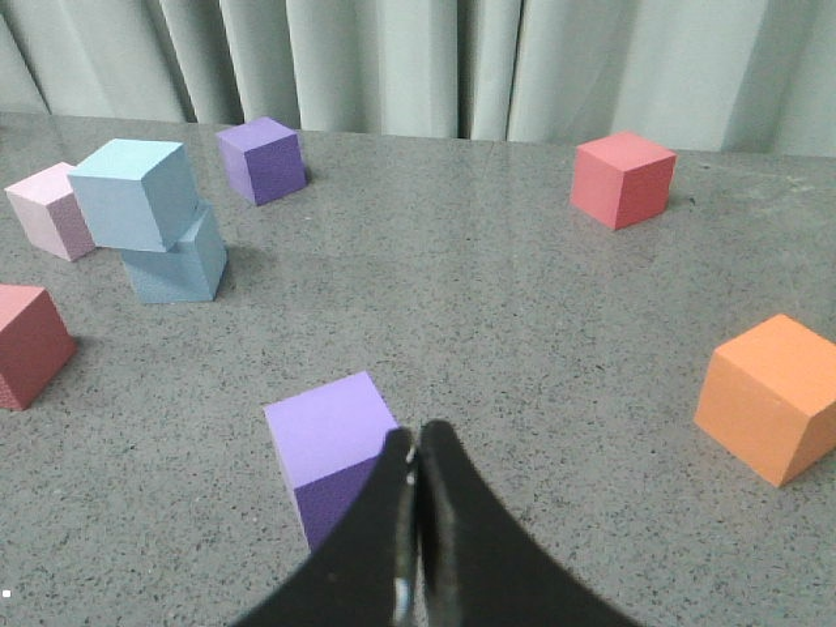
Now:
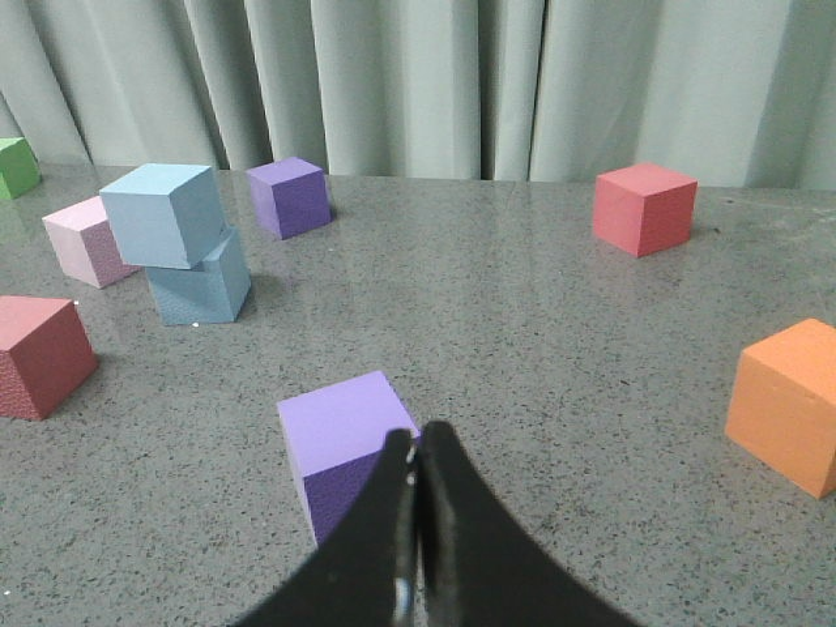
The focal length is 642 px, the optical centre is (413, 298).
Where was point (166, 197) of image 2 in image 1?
[138, 183]
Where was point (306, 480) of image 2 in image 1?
[296, 490]
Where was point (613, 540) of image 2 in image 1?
[587, 531]
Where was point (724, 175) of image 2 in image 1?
[701, 138]
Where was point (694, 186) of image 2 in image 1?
[672, 159]
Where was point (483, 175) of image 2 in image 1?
[461, 131]
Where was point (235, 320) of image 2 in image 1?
[214, 299]
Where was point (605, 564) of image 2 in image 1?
[579, 556]
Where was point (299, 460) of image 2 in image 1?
[289, 469]
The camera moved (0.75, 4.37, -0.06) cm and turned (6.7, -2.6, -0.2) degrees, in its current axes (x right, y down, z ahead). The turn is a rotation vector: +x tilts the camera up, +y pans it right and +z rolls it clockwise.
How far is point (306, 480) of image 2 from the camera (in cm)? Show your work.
In image 1: (296, 490)
Lens distortion: small
Without the rotation = (296, 490) rotated by (-6.7, 2.6, 0.2) degrees = (321, 573)
Disparity in y = 573 - 480 = 93 px
Pixels from centre = 573 - 298 = 275 px
Depth = (focal length · move down - pixels from centre · move ahead) / disparity = (642 · 4.37 - 275 · (-0.06)) / 93 = (2805.54 - (-16.5)) / 93 = 2822.04 / 93 = 30.3 cm
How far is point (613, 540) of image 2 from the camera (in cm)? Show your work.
In image 1: (587, 531)
Lens distortion: small
Without the rotation = (587, 531) rotated by (-6.7, 2.6, 0.2) degrees = (628, 625)
Disparity in y = 625 - 540 = 85 px
Pixels from centre = 625 - 298 = 327 px
Depth = (focal length · move down - pixels from centre · move ahead) / disparity = (642 · 4.37 - 327 · (-0.06)) / 85 = (2805.54 - (-19.62)) / 85 = 2825.16 / 85 = 33.2 cm
